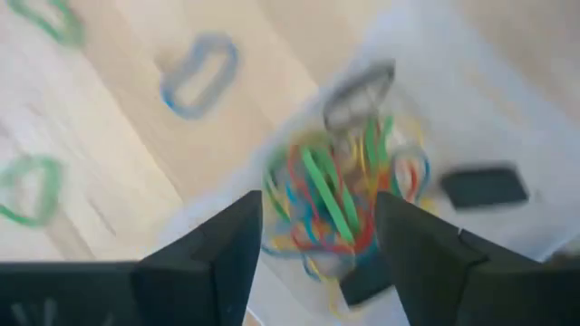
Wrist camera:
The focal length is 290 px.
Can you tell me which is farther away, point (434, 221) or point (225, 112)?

Point (225, 112), by depth.

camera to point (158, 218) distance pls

It's about 23.6 cm away.

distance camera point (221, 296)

About 6.6 cm.

